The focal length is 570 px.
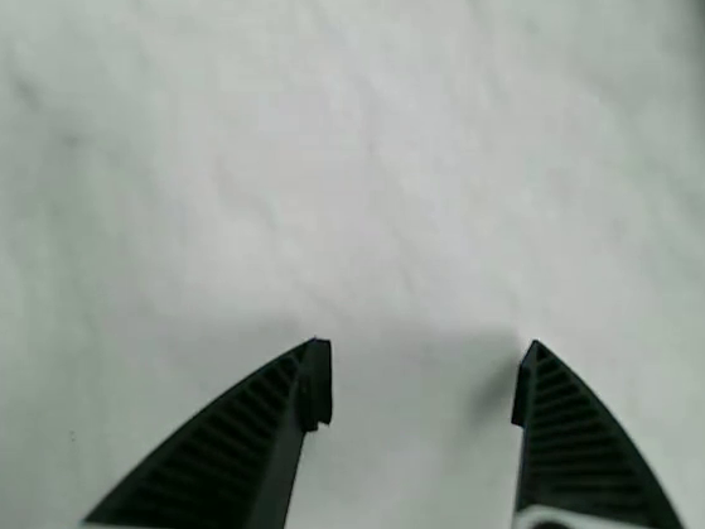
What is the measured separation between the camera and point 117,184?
0.507ft

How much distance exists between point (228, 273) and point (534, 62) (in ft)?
0.303

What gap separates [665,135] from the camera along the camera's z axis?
0.134 metres

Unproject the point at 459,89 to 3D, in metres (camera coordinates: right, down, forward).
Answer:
(0.027, -0.044, 0.143)

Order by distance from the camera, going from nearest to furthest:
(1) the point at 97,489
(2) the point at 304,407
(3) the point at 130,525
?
(3) the point at 130,525 < (2) the point at 304,407 < (1) the point at 97,489

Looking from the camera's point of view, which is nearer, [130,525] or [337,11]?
[130,525]

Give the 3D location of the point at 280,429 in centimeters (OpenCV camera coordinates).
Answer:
(-1.3, 3.0, 10.3)

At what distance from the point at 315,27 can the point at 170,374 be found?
3.88 inches

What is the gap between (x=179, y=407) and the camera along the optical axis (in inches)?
5.88

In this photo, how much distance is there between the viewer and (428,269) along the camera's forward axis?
0.141 metres

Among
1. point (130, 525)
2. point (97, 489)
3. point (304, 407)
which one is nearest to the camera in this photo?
point (130, 525)

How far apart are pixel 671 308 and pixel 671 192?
27mm

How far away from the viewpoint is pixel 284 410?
107 mm

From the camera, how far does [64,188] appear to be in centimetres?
15.7

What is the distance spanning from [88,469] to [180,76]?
4.29 inches

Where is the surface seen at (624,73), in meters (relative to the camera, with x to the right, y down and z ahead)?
(0.065, -0.045, 0.136)

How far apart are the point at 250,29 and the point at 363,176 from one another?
5.0 cm

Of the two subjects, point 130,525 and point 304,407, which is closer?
point 130,525

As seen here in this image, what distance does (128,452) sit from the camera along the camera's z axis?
152 mm

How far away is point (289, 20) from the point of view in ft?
0.500

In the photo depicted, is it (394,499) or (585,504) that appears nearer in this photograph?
(585,504)

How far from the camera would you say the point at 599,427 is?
0.319ft
